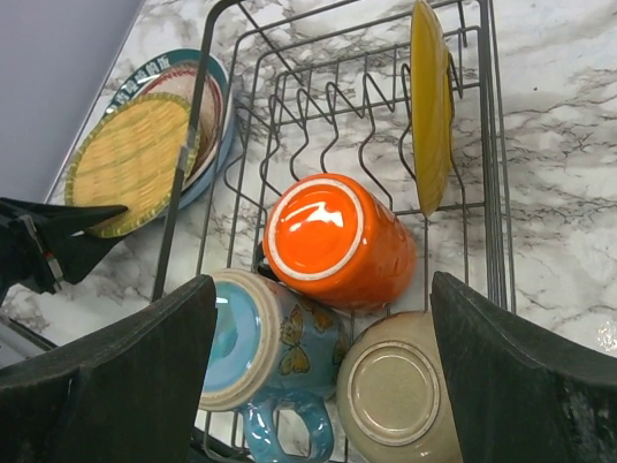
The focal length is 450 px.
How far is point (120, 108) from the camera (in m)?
0.532
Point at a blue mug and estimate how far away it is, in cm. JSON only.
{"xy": [263, 343], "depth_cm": 25.2}
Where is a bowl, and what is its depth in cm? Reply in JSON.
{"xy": [401, 395], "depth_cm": 26.2}
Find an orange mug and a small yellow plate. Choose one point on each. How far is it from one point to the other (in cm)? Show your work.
Orange mug: at (332, 240), depth ≈ 28.8 cm
Small yellow plate: at (428, 103), depth ≈ 26.6 cm
Difference in the image plane ≈ 10.0 cm
Depth difference = 28.8 - 26.6 = 2.2 cm
Distance = √(difference in the image plane² + depth difference²) = √(10.0² + 2.2²) = 10.2 cm
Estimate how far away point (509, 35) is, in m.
0.406
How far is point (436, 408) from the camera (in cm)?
25.0
